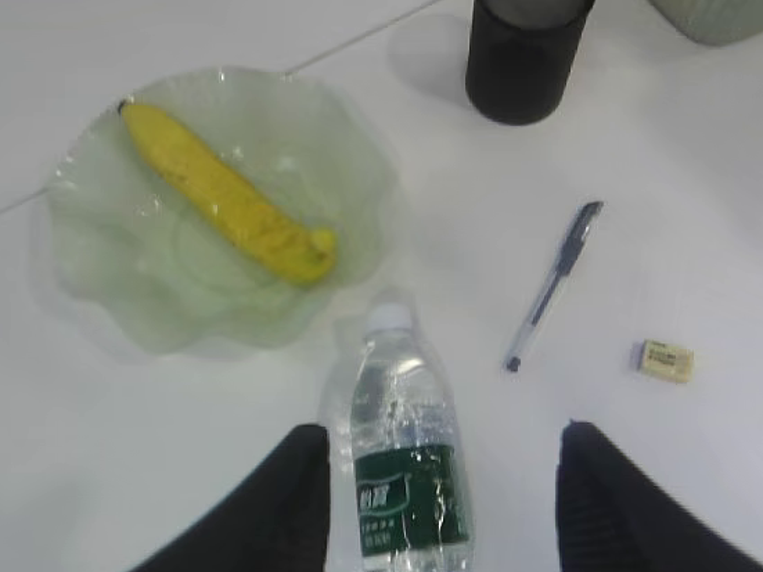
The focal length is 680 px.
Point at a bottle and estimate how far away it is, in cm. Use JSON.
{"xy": [411, 499], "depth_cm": 36.8}
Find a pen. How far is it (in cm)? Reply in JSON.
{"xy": [575, 240], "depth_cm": 49.5}
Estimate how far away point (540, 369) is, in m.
0.462
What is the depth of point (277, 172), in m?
0.508
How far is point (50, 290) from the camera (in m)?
0.470
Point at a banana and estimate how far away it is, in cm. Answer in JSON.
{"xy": [295, 252], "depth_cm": 43.0}
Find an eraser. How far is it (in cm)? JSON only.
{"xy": [668, 363], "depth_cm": 45.7}
